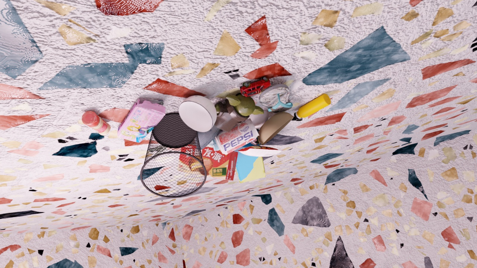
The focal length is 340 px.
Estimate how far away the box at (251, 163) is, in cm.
138.7
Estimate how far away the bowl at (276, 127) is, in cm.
122.7
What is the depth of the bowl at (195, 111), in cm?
100.4
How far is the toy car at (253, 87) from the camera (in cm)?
99.3
